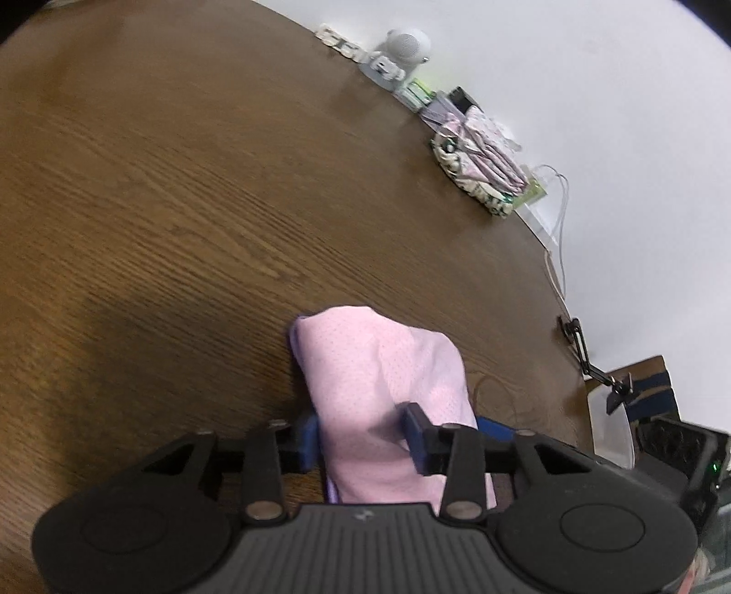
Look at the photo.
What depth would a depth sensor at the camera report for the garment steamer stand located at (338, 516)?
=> not in this picture
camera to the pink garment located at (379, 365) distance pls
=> 16.9 cm
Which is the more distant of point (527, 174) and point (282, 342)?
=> point (527, 174)
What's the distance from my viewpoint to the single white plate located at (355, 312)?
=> not in frame
